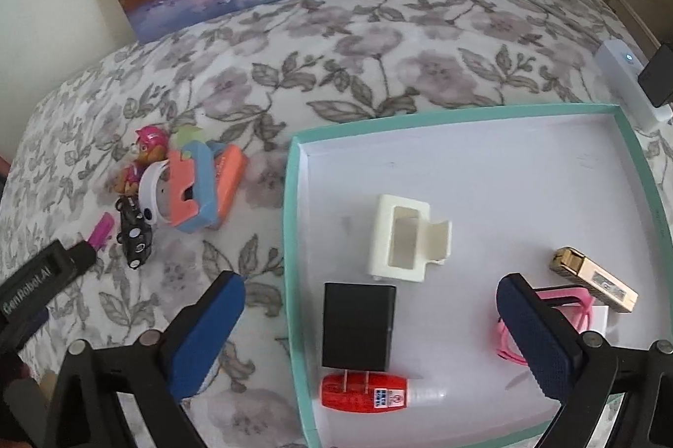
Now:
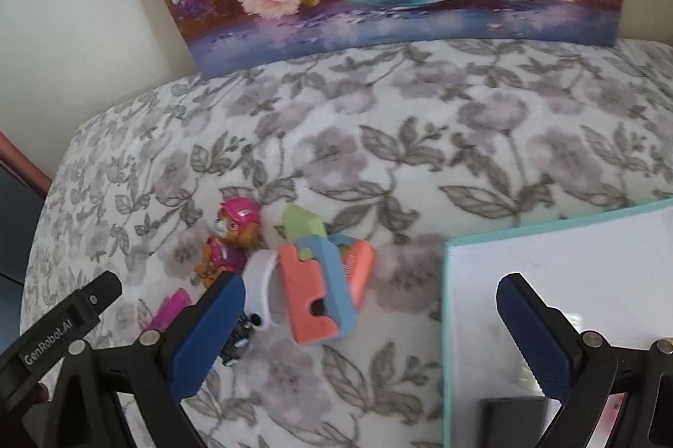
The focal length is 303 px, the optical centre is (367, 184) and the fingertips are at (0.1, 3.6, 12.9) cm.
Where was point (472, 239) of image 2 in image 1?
[314, 133]
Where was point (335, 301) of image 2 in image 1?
[199, 186]
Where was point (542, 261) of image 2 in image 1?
[395, 159]
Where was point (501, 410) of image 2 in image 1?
[334, 292]
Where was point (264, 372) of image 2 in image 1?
[160, 272]
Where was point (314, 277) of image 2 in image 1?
[189, 170]
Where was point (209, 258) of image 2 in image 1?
[126, 178]
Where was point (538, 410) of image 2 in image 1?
[381, 297]
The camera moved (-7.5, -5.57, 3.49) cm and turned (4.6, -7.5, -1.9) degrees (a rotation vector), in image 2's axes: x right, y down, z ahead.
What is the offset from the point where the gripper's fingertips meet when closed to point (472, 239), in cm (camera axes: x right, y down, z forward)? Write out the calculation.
Same point in image 1: (314, 133)
Lens distortion: small
Without the rotation = (314, 133) rotated by (-4.6, 7.5, 1.9) degrees = (356, 157)
Parallax in x = 356 − 472 = -116 px
Pixels from centre = 356 − 367 = -11 px
Depth = (focal length × move right − pixels from centre × move ahead) / parallax = (303 × (-7.5) − (-11) × 3.49) / (-116) = (-2272.5 − (-38.39)) / (-116) = -2234.11 / (-116) = 19.3 cm
Right of the camera ≈ 7.0 cm
Down from the camera ≈ 3.6 cm
From the fingertips = (right, down, depth) − fingertips = (7.0, 3.6, 19.3) − (0.1, 3.6, 12.9) = (6.9, 0.0, 6.4) cm
Between the fingers? no
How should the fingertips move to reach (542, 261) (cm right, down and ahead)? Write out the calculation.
Same point in image 1: (395, 159)
Lens distortion: too large to triangulate
Depth ≈ 19.0 cm
Right of the camera ≈ 12.7 cm
Down from the camera ≈ 5.6 cm
From the fingertips = (right, down, depth) − fingertips = (12.7, 5.6, 19.0) − (0.1, 3.6, 12.9) = (12.6, 2.0, 6.1) cm
Between the fingers? no
